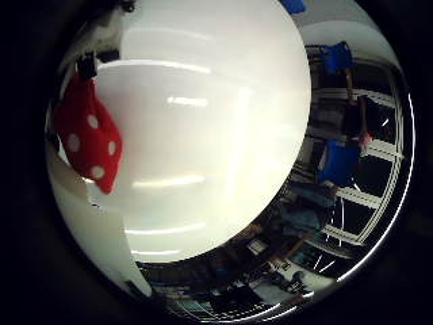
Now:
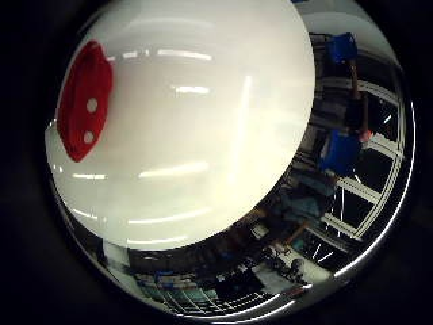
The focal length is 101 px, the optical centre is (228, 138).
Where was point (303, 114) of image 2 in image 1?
[300, 124]
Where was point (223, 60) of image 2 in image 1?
[219, 71]
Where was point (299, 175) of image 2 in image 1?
[298, 188]
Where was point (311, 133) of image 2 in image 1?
[309, 145]
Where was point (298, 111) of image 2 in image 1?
[295, 122]
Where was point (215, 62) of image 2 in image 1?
[211, 74]
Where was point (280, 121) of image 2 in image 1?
[277, 133]
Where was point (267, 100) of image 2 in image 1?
[262, 112]
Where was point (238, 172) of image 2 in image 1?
[234, 186]
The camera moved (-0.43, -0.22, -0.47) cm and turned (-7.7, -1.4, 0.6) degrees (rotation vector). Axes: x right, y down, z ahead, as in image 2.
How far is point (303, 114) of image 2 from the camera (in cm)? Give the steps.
In image 1: (300, 124)
Lens distortion: too large to triangulate
Depth ≈ 26.9 cm
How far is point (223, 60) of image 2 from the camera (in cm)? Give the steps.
In image 1: (219, 71)
Lens distortion: too large to triangulate
Depth ≈ 11.5 cm
